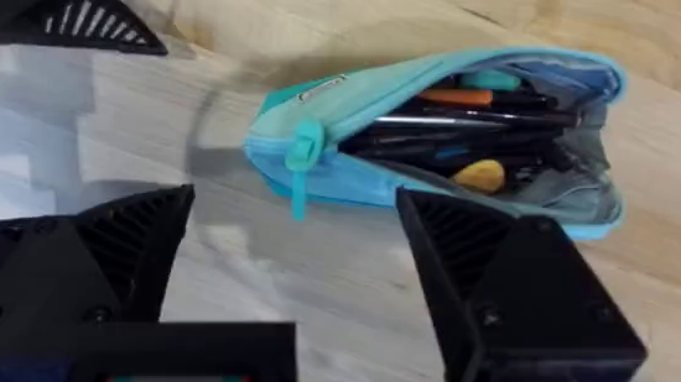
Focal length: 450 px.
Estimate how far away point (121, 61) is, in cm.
33.2
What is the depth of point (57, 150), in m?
0.34
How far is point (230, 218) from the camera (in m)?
0.35
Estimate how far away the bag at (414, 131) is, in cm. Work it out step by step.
True size: about 22.2 cm
Edges: (256, 120), (601, 146)
Size in the image = sqrt((601 - 256)^2 + (146 - 120)^2) = 346 px
Depth = focal length * true size / size in the image = 450 * 22.2 / 346 = 28.9 cm
